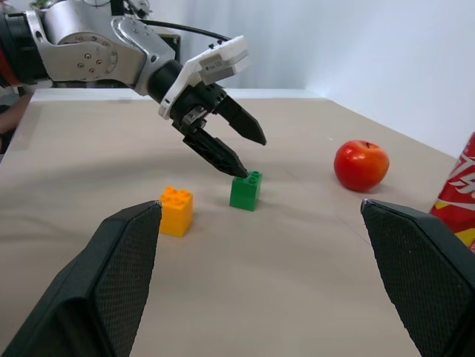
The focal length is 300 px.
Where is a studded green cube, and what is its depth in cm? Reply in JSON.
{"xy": [246, 189], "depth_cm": 33.4}
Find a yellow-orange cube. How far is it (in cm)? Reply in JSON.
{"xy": [177, 201], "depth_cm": 27.8}
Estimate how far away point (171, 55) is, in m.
0.309
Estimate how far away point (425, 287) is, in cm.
6.9
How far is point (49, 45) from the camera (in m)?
0.252
